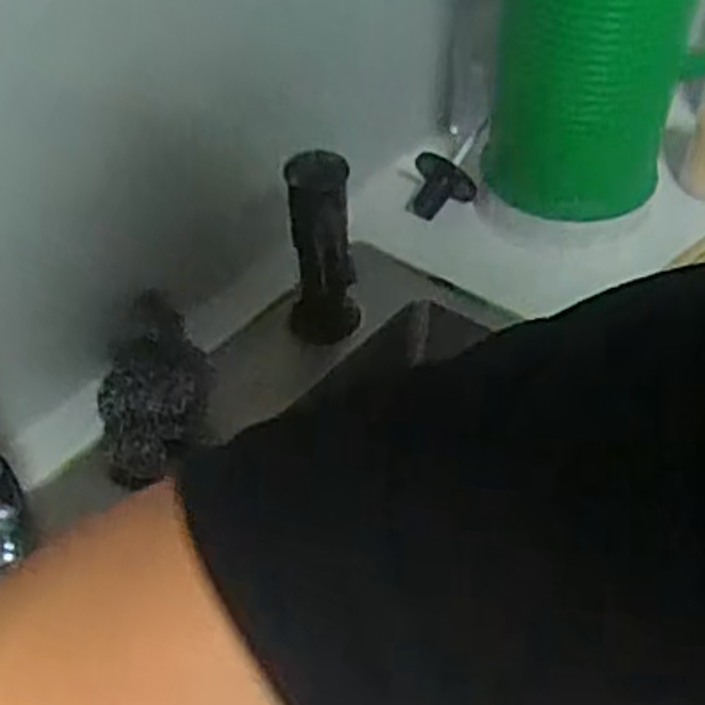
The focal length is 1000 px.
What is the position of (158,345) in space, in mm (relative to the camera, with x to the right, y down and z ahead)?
(-113, -4, 586)

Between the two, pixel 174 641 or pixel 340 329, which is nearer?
pixel 174 641

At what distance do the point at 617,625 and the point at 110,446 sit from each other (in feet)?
1.177

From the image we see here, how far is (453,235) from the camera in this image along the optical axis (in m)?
0.725

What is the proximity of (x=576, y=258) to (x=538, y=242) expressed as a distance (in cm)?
2.9

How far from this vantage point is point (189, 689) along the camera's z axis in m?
0.268

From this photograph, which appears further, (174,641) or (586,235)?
(586,235)

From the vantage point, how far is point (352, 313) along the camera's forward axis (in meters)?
0.631

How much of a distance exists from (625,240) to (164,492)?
0.500 metres

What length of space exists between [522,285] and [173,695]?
0.502 m

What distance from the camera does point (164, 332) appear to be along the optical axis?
0.590 metres

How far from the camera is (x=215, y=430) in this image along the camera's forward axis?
557 millimetres

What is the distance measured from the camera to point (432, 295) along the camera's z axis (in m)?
0.676

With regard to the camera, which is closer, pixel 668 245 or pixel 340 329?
pixel 340 329

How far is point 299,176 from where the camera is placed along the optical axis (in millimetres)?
555

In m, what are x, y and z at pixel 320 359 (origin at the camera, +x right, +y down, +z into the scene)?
(-0.021, 0.005, 0.670)

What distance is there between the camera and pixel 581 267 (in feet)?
2.300

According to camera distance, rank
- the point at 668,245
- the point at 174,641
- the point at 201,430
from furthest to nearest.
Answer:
the point at 668,245, the point at 201,430, the point at 174,641

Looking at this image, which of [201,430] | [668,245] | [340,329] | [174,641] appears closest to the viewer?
[174,641]

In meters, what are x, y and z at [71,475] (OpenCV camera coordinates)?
(-0.155, 0.068, 0.553)

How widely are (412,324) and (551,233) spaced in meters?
0.120

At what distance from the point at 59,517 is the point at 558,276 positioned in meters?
0.372

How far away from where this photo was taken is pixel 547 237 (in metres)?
0.691
